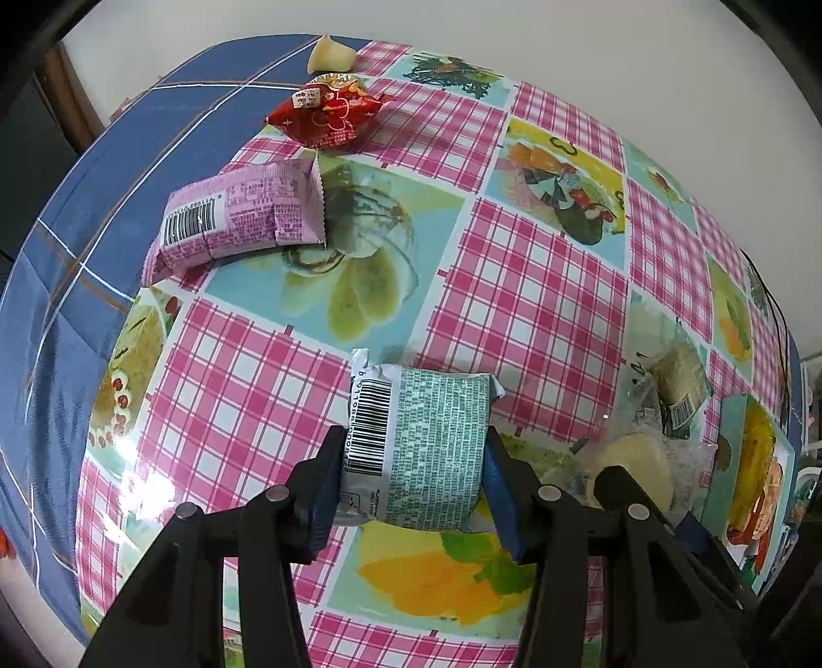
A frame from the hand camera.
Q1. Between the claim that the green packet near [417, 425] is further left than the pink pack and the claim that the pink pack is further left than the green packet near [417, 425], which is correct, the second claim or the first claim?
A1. The second claim.

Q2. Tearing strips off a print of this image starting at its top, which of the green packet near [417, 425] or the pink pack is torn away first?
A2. The pink pack.

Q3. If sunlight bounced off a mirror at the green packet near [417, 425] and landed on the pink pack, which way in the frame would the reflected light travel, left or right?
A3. Left.

